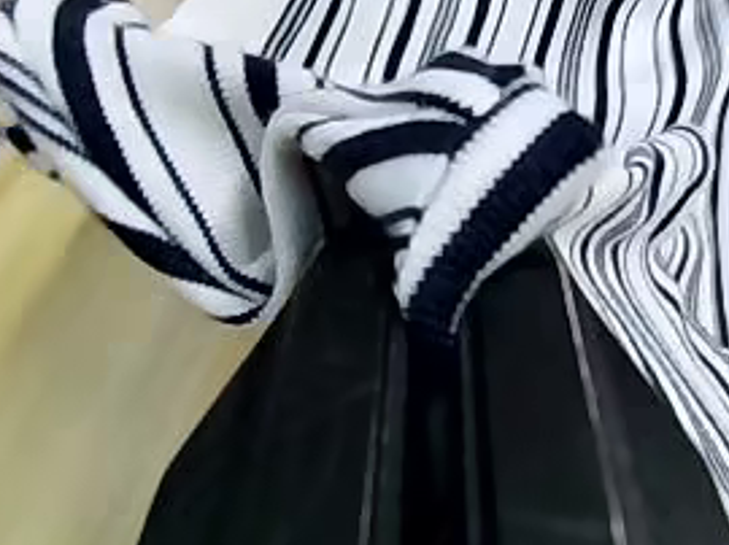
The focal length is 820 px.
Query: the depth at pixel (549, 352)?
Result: Estimated at 6.5cm.
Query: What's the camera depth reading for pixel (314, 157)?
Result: Around 7.8cm.
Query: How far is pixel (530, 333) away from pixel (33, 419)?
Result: Looks like 13.6cm.
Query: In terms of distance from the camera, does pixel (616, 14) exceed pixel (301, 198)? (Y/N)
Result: Y
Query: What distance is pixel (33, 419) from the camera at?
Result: I'd say 17.5cm.
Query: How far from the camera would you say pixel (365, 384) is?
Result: About 6.5cm from the camera.
